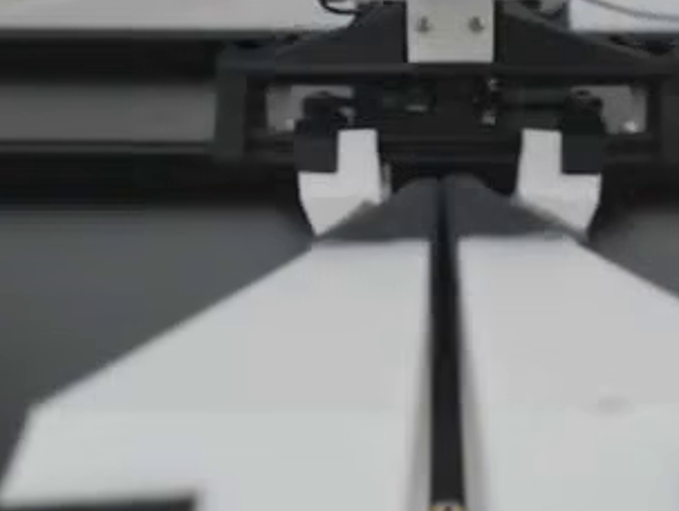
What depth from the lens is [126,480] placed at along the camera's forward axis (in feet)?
0.213

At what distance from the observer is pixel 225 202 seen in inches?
29.62

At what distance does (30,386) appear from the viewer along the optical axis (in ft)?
2.065

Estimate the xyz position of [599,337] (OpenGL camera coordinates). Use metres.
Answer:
(0.014, -0.005, -0.080)

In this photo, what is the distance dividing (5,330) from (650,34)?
449 mm

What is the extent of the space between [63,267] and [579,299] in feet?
2.092

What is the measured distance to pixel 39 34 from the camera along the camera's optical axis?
0.914m

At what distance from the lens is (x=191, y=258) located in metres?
0.710

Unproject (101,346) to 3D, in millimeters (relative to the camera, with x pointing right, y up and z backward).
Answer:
(-105, -40, -652)

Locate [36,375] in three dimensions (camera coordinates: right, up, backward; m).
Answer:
(-0.130, -0.051, -0.637)

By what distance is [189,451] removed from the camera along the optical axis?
6.7cm

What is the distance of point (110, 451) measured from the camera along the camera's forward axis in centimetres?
6.7

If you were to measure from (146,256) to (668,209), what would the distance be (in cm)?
26.5

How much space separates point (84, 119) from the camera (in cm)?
85.3

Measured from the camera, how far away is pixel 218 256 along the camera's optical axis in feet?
2.325
